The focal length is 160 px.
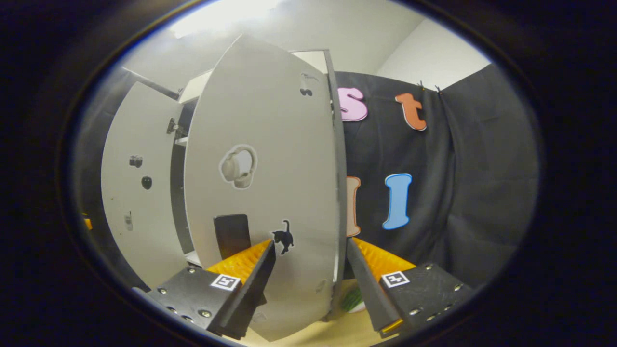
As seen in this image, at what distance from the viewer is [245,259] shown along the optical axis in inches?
3.75

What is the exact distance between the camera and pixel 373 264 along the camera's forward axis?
86mm

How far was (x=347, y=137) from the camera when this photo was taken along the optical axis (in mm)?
570
